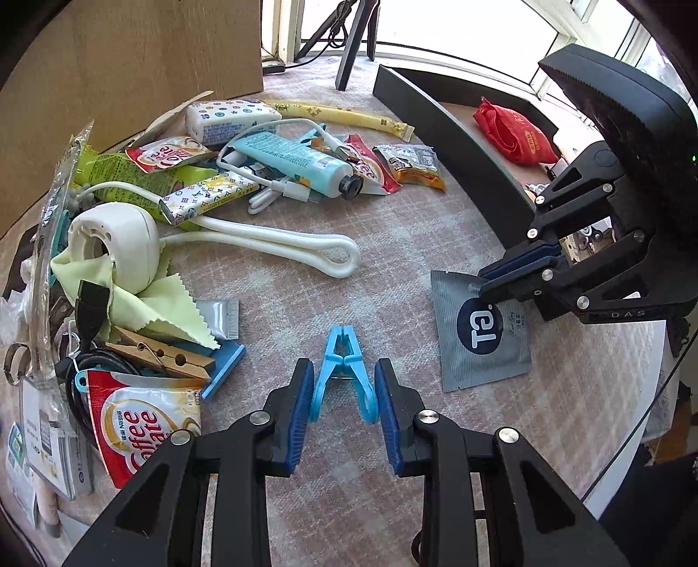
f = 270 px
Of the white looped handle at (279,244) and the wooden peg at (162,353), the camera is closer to the wooden peg.
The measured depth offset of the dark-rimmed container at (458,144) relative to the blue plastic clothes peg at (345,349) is 2.5 inches.
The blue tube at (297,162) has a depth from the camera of 5.9 inches.
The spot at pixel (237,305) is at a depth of 5.5 inches.
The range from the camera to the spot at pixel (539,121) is 12.8 inches.
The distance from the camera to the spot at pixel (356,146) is 7.7 inches.
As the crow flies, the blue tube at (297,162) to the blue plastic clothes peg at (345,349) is 4.5 inches.
